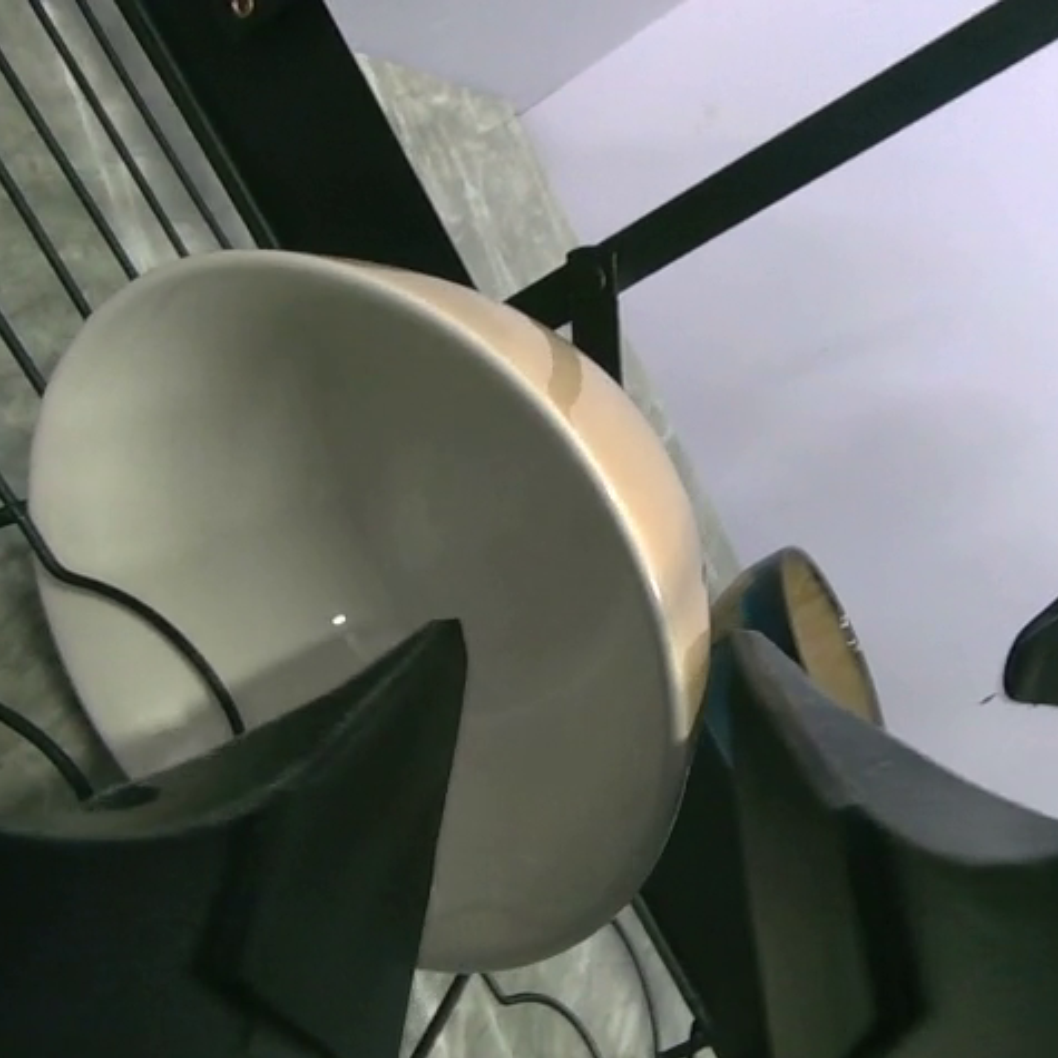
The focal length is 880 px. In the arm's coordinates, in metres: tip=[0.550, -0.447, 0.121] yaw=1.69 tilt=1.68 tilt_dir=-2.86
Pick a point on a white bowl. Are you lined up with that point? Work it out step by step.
White bowl: at (312, 455)
Where the gripper would land if it went straight down: (230, 810)
Error right in the picture: about -0.046 m (measured in the arm's xy plane; from this camera angle, the point appears right of the landing spot)
Error up in the picture: about 0.028 m
Picture right, in the arm's axes = (cos(yaw), sin(yaw)) = (cos(1.69), sin(1.69)) = (-0.119, 0.993)
Picture up, in the arm's axes = (-sin(yaw), cos(yaw)) = (-0.993, -0.119)
Move = error right * picture right + error up * picture up = -0.046 * (-0.119, 0.993) + 0.028 * (-0.993, -0.119) = (-0.022, -0.049) m
Target = tip + move = (0.550, -0.447) + (-0.022, -0.049) = (0.528, -0.496) m
Length of the move = sqrt((-0.022)^2 + (-0.049)^2) = 0.054 m
Lined up (within 0.02 m)? 0.054 >= 0.02, so no
